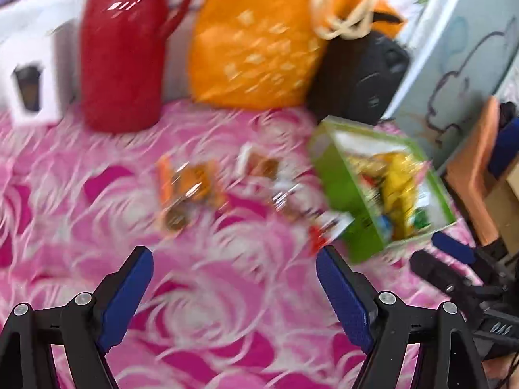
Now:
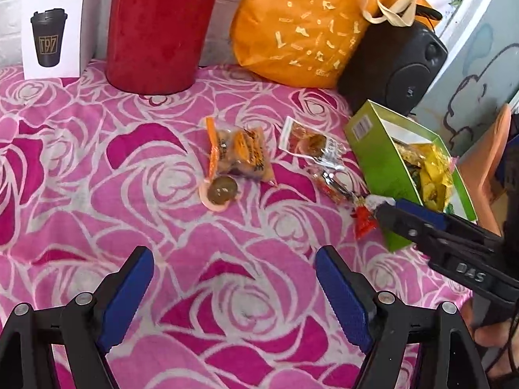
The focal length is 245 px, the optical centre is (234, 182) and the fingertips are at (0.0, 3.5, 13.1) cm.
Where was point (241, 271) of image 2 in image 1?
[191, 288]
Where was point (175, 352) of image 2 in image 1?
[134, 353]
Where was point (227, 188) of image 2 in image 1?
[181, 217]
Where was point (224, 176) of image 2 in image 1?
[176, 208]
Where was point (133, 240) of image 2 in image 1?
[104, 264]
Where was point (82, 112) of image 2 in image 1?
[62, 156]
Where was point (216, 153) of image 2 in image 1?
[169, 188]
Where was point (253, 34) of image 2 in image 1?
[207, 69]
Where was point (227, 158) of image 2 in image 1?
[177, 192]
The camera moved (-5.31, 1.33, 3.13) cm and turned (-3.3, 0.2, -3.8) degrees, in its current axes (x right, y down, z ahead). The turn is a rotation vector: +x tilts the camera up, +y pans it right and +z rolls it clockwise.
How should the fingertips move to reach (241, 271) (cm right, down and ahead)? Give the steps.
Match in image 1: (191, 288)
Lens distortion: too large to triangulate
Depth by eye: about 18.7 cm
Right of the camera: about 0.5 cm
Down from the camera: about 7.1 cm
Offset = (right, down, depth) - fingertips = (0.5, 7.1, 18.7) - (0.0, 3.5, 13.1) = (0.5, 3.6, 5.6) cm
Would the fingertips close on that exact spot? no
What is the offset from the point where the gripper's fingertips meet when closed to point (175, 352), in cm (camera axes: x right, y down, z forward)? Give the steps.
Match in image 1: (134, 353)
Lens distortion: too large to triangulate
Depth by eye: about 13.4 cm
Right of the camera: about -4.0 cm
Down from the camera: about 11.6 cm
Offset = (right, down, depth) - fingertips = (-4.0, 11.6, 13.4) - (0.0, 3.5, 13.1) = (-4.0, 8.1, 0.3) cm
Would the fingertips close on that exact spot? no
